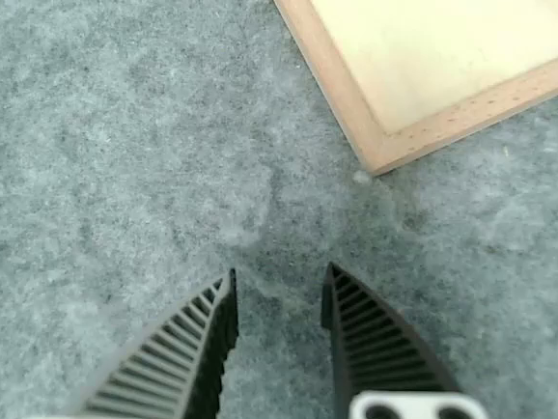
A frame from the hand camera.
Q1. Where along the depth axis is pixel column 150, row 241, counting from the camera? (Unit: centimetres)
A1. 14.2 cm.

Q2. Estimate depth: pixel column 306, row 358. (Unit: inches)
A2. 5.0 in.

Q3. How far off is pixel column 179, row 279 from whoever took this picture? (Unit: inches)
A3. 5.4 in.

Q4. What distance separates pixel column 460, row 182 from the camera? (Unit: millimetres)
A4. 132 mm.

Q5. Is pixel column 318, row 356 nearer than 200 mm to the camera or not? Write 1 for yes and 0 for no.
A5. 1

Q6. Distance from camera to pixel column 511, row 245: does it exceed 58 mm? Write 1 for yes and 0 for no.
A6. 1

